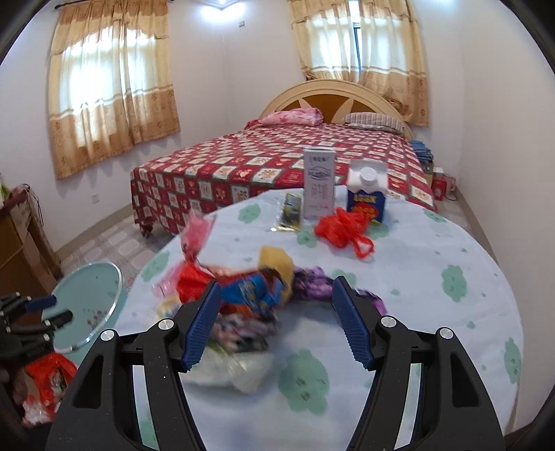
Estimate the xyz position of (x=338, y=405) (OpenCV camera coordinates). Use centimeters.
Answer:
(5.5, 15.2, 13.0)

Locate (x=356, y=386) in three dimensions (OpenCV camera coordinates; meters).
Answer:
(0.074, 0.143, 0.143)

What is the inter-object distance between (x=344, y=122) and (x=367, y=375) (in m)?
2.515

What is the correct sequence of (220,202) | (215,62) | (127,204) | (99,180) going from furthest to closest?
1. (215,62)
2. (127,204)
3. (99,180)
4. (220,202)

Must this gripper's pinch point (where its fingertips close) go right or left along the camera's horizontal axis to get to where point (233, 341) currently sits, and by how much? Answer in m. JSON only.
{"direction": "left", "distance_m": 0.034}

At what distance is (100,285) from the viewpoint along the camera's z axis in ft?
1.126

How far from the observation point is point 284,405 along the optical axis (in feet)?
0.450

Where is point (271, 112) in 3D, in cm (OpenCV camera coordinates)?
(-4.5, -151.5, 253.1)

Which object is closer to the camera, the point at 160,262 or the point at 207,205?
the point at 160,262

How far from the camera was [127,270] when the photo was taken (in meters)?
1.208

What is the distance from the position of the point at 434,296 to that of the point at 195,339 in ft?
0.903

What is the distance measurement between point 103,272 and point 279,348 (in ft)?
1.295

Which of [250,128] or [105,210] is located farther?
[250,128]

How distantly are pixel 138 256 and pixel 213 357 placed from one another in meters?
1.526

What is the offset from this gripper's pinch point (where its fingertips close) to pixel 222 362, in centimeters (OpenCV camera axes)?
(-4.3, 7.1, 1.5)

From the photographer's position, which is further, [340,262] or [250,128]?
[250,128]

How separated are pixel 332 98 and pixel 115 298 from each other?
260.4 cm

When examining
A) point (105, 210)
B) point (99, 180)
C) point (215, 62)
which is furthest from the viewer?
point (215, 62)

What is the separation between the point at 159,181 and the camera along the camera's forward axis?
1.029 metres

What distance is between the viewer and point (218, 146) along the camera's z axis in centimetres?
133.9

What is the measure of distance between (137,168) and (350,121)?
6.277 feet

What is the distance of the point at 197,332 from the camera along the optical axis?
0.075m

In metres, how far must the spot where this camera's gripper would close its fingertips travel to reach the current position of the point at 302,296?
0.097

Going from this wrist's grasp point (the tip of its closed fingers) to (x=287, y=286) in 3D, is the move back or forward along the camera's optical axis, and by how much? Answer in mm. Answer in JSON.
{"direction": "forward", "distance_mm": 61}

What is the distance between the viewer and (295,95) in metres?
2.278

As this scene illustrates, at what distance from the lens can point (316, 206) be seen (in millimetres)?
387

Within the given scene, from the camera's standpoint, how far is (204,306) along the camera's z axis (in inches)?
3.53
